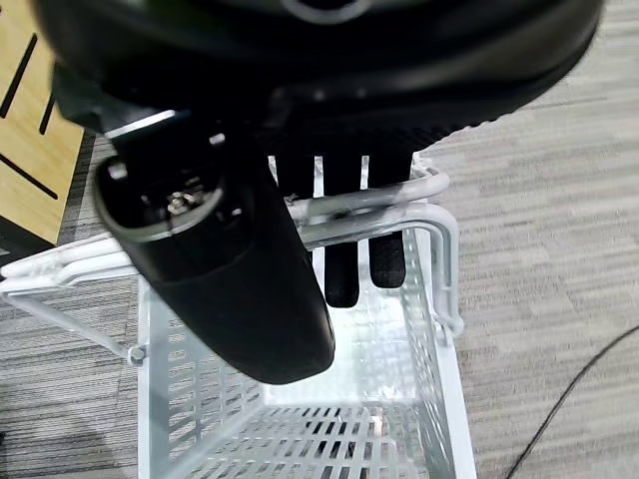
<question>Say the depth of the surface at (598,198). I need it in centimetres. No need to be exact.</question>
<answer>roughly 72 cm</answer>
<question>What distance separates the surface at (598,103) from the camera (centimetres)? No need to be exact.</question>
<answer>roughly 84 cm</answer>
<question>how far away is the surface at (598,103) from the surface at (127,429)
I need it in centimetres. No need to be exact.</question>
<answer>roughly 145 cm</answer>
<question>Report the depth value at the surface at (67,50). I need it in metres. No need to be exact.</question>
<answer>roughly 0.04 m</answer>
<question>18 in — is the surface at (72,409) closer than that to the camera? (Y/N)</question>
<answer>N</answer>
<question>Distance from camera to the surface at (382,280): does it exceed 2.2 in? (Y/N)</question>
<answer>Y</answer>
